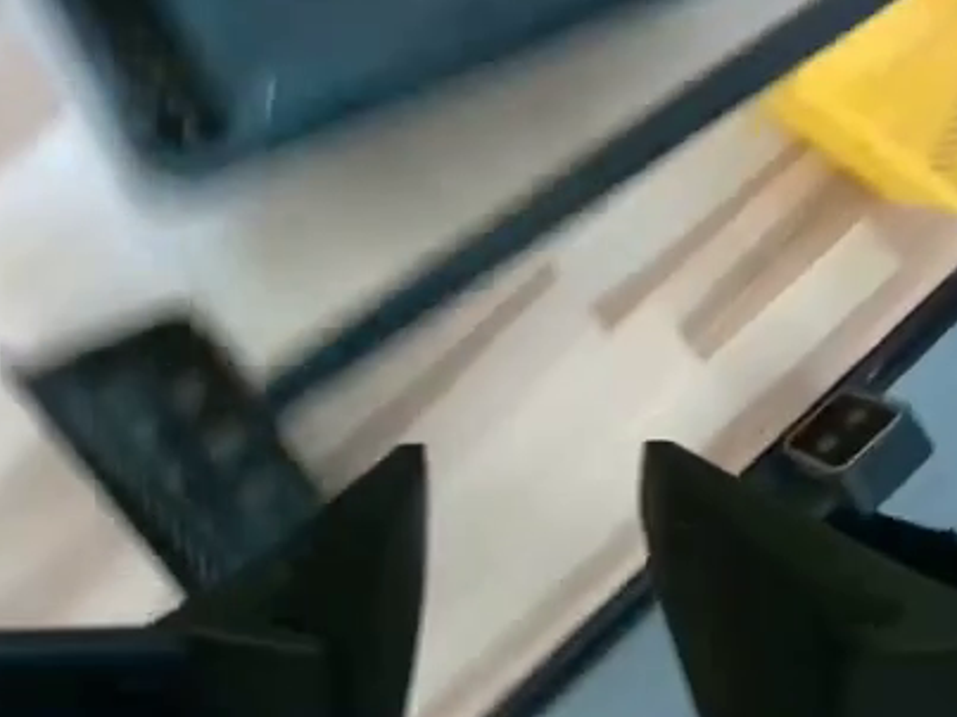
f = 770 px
the yellow basket near (927, 100) lateral offset relative to the gripper ... 21.6 cm right
the yellow basket near (927, 100) offset from the jaw tips along pointing direction ... 29.6 cm
